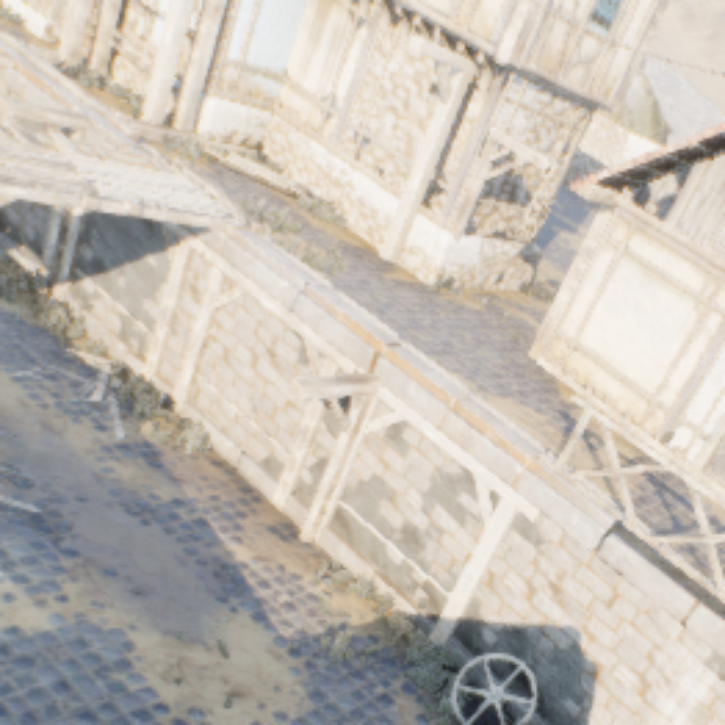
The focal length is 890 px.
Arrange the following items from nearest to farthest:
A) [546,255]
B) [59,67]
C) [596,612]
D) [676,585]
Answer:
1. [676,585]
2. [596,612]
3. [59,67]
4. [546,255]

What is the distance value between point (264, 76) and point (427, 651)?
11.9 m

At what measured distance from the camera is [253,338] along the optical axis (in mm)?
15010

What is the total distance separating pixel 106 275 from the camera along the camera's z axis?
57.3 ft

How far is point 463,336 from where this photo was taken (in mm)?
15254

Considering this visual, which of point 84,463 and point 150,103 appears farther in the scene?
point 150,103

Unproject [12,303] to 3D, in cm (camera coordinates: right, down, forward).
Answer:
(-594, -83, 1775)

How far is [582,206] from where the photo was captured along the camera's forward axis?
33688mm

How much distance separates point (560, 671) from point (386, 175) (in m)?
10.2

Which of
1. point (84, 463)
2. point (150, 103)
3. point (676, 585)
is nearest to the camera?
point (676, 585)

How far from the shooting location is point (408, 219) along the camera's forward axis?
55.8ft

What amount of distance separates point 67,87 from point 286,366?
7.21m

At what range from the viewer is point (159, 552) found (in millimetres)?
12799

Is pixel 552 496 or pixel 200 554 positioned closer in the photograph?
pixel 552 496

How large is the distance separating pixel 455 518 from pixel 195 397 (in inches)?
222

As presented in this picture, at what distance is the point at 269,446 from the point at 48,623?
4.80m

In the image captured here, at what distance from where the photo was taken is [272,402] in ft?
48.6

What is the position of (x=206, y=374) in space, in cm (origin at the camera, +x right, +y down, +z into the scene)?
(-245, 34, 1584)

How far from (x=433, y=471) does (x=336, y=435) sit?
189 centimetres

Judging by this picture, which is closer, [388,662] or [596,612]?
[596,612]

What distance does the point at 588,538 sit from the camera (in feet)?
35.6

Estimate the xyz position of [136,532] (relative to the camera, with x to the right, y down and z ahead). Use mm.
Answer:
(-3021, 2466, 13032)

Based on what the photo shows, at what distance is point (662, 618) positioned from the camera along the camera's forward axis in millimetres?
10268
